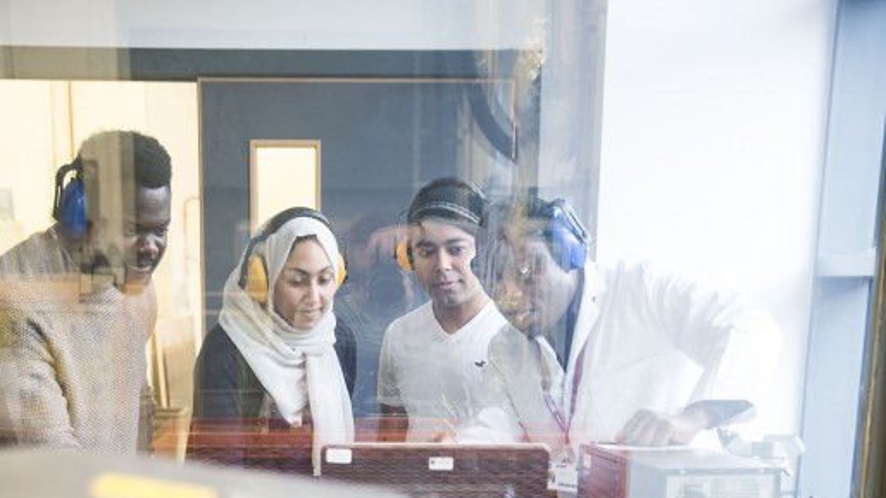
Q: Depth reading at the ear defender headband at (x=257, y=257) in meters?
A: about 2.09 metres
Q: Can you estimate how wide the ear defender headband at (x=257, y=257) actually is in meters?
A: about 0.18 metres
